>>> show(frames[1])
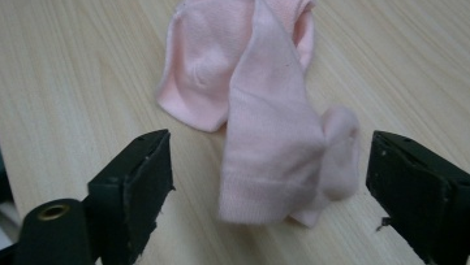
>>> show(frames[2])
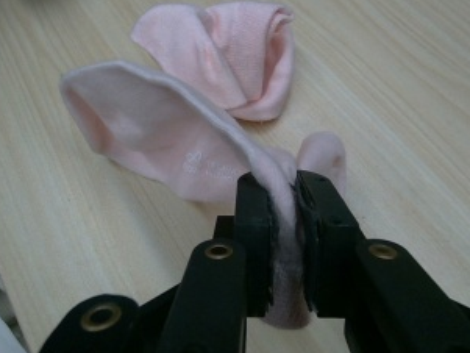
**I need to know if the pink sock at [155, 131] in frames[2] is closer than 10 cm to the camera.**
No

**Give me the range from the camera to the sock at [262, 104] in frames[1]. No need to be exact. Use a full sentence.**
The sock at [262, 104] in frames[1] appears at a camera distance of 11 cm.

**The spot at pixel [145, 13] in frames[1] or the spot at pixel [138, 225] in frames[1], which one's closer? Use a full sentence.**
Comparing the spot at pixel [138, 225] in frames[1] and the spot at pixel [145, 13] in frames[1], the smaller distance from the camera belongs to the spot at pixel [138, 225] in frames[1].

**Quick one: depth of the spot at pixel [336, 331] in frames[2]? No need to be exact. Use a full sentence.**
In camera coordinates, the spot at pixel [336, 331] in frames[2] has a depth of 15 cm.

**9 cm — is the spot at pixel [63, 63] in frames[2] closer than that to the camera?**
No

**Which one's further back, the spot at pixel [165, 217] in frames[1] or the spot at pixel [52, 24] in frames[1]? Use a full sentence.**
Depth comparison of the spot at pixel [165, 217] in frames[1] and the spot at pixel [52, 24] in frames[1]: the farther is the spot at pixel [52, 24] in frames[1].

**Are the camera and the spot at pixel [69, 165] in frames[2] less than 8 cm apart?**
No

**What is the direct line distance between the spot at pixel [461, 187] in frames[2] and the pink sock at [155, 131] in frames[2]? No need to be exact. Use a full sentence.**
The distance separating the spot at pixel [461, 187] in frames[2] and the pink sock at [155, 131] in frames[2] is roughly 16 cm.

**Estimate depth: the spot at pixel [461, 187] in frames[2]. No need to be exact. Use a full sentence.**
The camera's distance to the spot at pixel [461, 187] in frames[2] comes out to 17 cm.

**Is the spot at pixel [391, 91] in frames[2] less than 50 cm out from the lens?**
Yes

